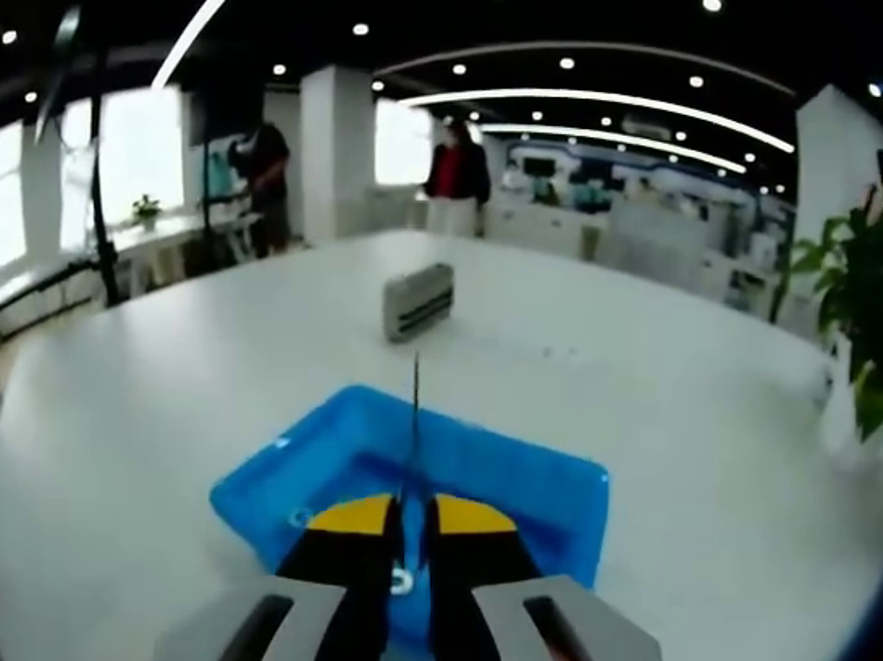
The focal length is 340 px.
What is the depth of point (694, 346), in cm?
38.6
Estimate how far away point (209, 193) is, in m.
1.490
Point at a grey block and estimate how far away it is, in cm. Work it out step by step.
Position in the image: (418, 299)
Endpoints: (408, 273), (428, 327)
Apparent span = sqrt((428 - 408)^2 + (327 - 273)^2) = 58 px
Real span: about 7.0 cm
Distance = focal length * real span / apparent span = 340 * 7.0 / 58 = 41.0 cm
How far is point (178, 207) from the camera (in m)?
3.394
